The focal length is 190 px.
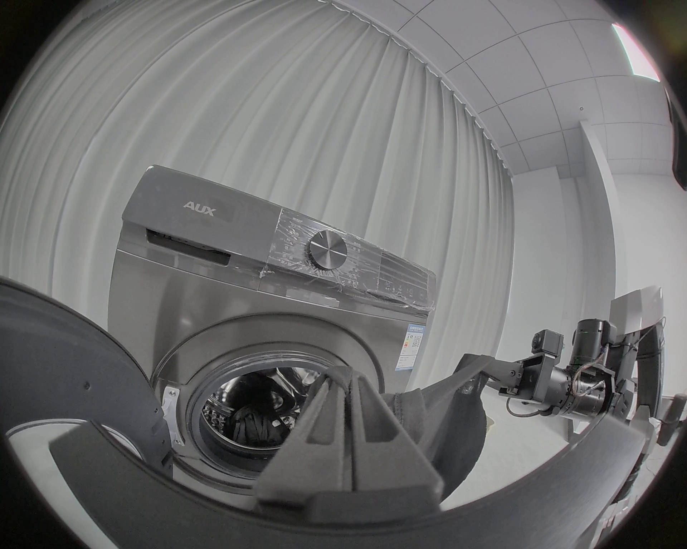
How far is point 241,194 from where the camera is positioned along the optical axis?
225 mm

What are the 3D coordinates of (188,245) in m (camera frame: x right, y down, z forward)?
(-0.196, -0.036, 0.192)

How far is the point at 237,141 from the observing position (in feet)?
1.815

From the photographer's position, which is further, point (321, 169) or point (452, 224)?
point (452, 224)

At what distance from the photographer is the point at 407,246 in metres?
0.929

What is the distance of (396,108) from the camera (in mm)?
851

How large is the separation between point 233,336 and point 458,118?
2.164m

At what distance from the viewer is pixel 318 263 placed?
0.844 ft

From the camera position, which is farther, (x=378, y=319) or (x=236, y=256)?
(x=378, y=319)

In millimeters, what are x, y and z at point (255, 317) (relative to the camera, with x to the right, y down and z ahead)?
(-125, 62, 245)

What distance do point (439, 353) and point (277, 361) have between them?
4.021 feet

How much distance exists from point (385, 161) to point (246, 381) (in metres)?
1.099

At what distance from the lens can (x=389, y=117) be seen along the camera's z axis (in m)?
0.843

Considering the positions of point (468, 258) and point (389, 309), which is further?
point (468, 258)

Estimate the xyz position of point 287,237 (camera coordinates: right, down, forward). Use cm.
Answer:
(-7.8, -5.1, 25.2)

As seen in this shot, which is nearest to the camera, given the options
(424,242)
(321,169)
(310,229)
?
(310,229)

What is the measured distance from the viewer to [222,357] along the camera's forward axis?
22.8 cm

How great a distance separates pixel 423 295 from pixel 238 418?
614 millimetres

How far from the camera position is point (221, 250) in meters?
0.205

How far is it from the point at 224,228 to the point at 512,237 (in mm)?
2845

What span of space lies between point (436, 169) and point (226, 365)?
1.366 m

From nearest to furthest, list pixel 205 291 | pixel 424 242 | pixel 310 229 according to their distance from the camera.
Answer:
1. pixel 205 291
2. pixel 310 229
3. pixel 424 242

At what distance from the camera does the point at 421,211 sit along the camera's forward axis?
967 millimetres
